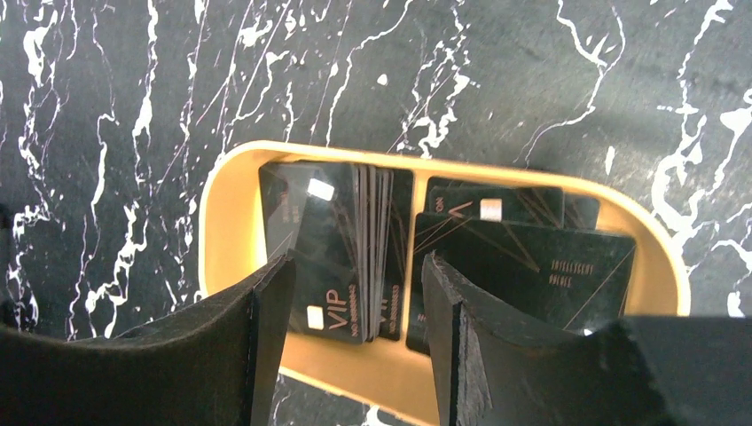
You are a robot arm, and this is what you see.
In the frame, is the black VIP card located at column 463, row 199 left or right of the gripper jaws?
right
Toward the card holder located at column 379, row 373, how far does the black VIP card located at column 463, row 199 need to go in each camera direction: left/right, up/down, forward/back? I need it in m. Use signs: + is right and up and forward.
[-0.036, -0.079, +0.011]
